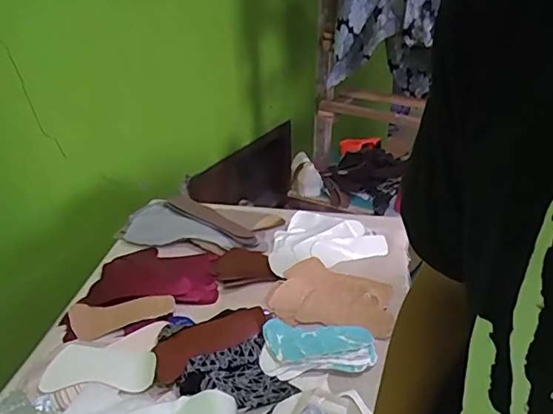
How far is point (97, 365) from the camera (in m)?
0.729
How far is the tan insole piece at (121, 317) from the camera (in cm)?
84.1
